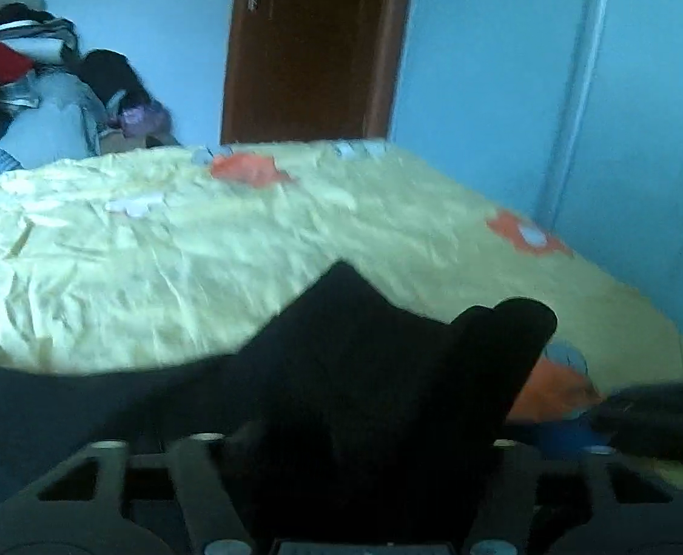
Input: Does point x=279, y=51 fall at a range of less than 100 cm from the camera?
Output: no
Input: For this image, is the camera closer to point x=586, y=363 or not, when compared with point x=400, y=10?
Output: yes
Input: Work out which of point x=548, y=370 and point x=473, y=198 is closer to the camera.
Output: point x=548, y=370
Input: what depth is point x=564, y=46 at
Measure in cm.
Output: about 75.4 cm
